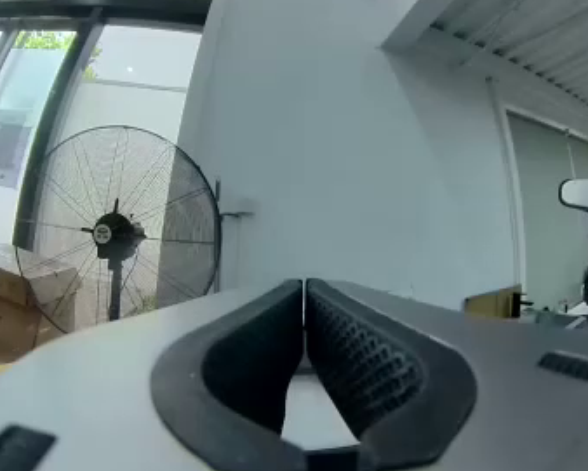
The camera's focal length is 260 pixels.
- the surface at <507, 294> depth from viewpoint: 1.9 metres.
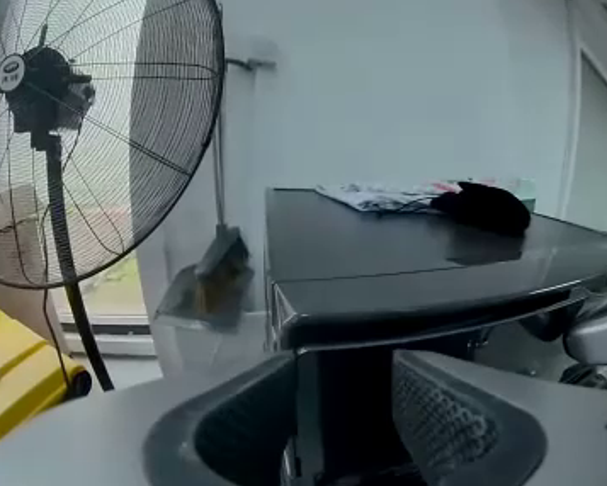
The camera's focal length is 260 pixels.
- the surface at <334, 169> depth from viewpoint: 0.8 metres.
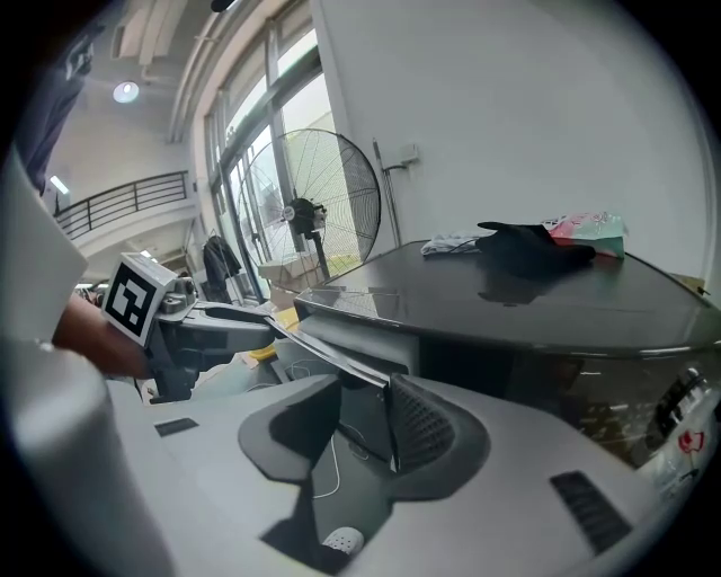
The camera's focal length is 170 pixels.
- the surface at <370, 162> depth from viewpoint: 0.8 metres.
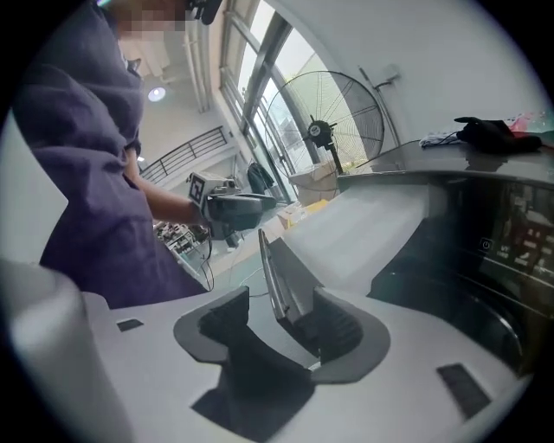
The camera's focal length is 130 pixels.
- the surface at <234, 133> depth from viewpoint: 3.6 metres.
